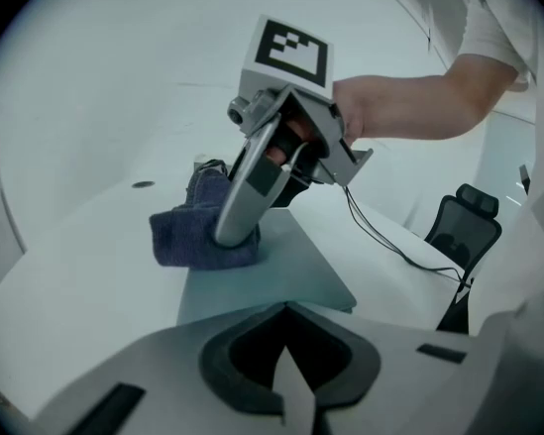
From where the picture was taken, the notebook @ (x=272, y=274) is about thirteen centimetres away.
For the cloth @ (x=192, y=243) versus the spot at (x=261, y=234), the deeper object is the spot at (x=261, y=234).
As for the spot at (x=207, y=309) and the spot at (x=177, y=332), the farther away is the spot at (x=207, y=309).
Comparing how far the spot at (x=408, y=183) and the spot at (x=272, y=163) are from the camera, the nearer is the spot at (x=272, y=163).
The distance from the camera to the spot at (x=376, y=311) is twelve centimetres.
The camera is separated from the spot at (x=180, y=322) by ten centimetres.
